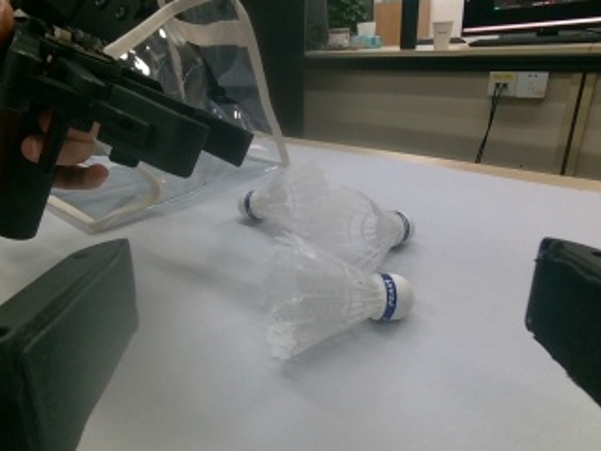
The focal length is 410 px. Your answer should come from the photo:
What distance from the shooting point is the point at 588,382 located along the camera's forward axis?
72 mm

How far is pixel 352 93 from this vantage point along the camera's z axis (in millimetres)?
1714

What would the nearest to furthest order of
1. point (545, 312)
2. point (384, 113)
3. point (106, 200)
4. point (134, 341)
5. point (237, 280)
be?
point (545, 312) → point (134, 341) → point (237, 280) → point (106, 200) → point (384, 113)

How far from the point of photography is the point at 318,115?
1859 millimetres

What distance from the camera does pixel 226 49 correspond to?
0.431 meters

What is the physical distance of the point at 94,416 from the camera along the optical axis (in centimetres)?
17.9

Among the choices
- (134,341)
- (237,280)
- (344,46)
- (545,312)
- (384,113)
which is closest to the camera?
(545,312)

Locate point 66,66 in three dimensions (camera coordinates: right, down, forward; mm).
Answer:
(-92, -62, 157)

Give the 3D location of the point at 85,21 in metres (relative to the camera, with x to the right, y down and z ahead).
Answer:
(-0.112, -0.106, 0.209)

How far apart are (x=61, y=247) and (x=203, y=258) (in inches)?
5.09

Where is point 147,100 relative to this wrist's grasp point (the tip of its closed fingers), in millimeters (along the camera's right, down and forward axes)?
(-65, -56, 41)

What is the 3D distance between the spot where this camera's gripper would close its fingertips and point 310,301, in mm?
76

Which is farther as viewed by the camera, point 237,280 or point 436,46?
point 436,46

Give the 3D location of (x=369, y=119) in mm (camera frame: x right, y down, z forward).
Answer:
(287, -445, 1712)

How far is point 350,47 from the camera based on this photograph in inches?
79.43

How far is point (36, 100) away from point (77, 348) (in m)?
0.119

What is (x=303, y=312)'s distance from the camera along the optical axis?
0.182 metres

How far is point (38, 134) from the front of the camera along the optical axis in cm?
20.1

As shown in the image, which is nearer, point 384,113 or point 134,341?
point 134,341

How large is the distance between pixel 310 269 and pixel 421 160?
16.89 inches

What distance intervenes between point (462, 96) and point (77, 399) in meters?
1.592

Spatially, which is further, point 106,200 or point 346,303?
point 106,200

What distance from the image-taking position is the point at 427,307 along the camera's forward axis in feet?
0.783

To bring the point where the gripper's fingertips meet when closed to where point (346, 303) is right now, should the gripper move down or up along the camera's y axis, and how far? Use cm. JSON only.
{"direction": "down", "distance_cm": 3.0}

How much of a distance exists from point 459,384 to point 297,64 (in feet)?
4.488

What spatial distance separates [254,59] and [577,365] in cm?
41.9

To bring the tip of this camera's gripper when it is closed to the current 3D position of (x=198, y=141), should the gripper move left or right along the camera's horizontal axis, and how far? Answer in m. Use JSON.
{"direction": "left", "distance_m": 0.046}
